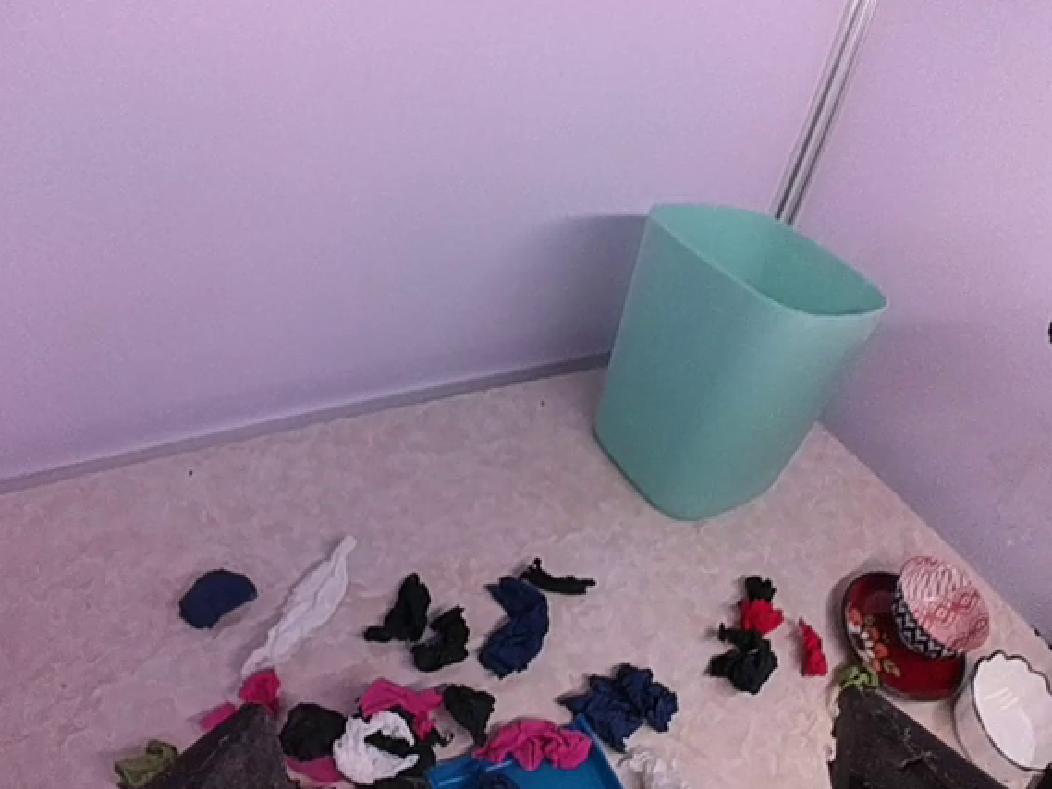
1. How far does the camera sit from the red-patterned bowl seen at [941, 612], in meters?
0.583 meters
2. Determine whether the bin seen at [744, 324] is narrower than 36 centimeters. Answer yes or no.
Yes
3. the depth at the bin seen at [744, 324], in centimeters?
49.6 centimeters
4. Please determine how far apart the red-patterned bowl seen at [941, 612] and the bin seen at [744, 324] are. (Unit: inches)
15.4 inches
